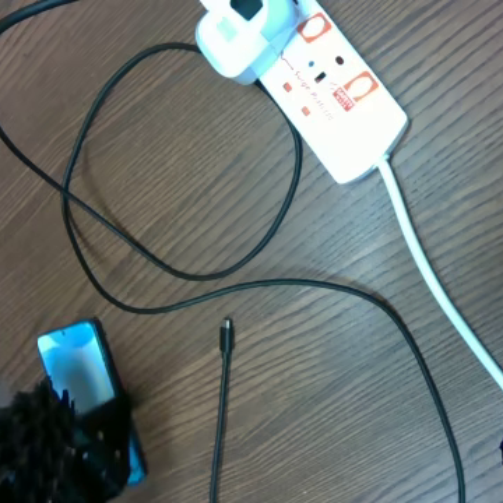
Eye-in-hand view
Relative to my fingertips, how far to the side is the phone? left: 0.213 m
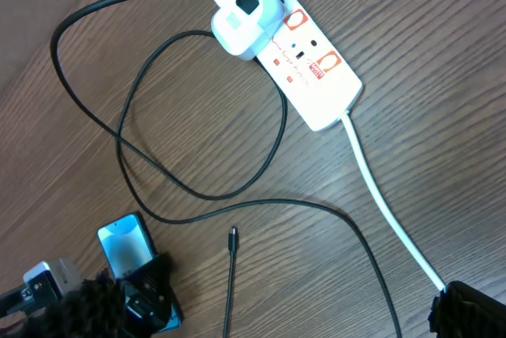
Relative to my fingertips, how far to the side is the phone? left: 0.213 m
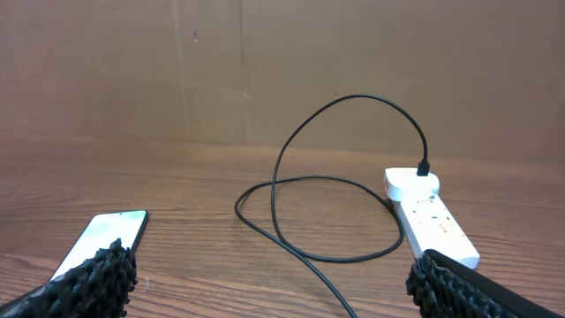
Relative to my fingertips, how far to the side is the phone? left: 0.228 m
